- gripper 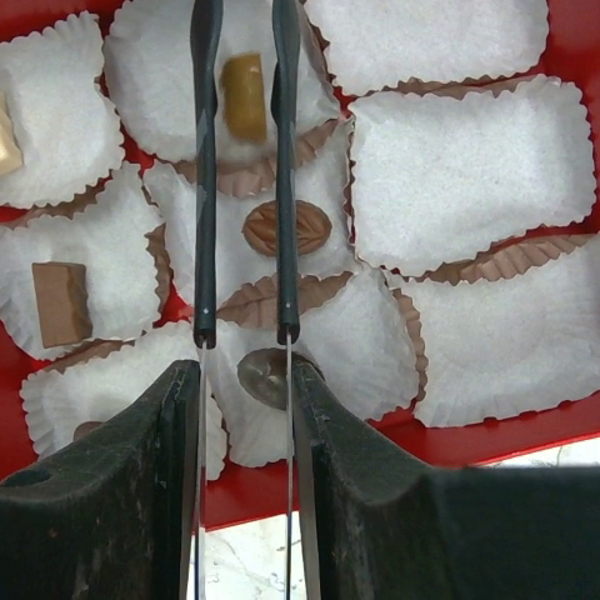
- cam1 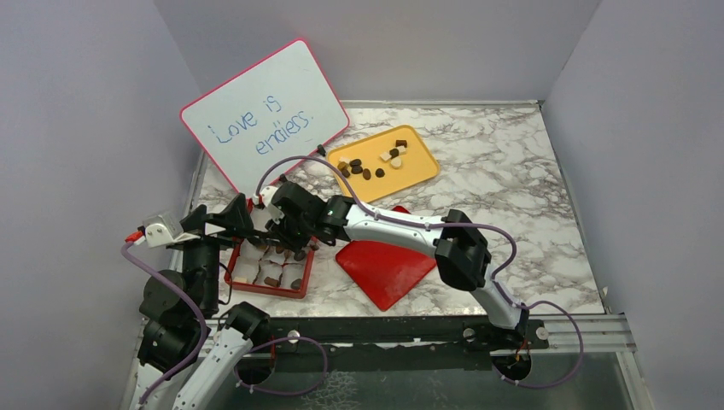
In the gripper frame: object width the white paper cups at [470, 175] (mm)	58
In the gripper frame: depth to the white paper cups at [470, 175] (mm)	207
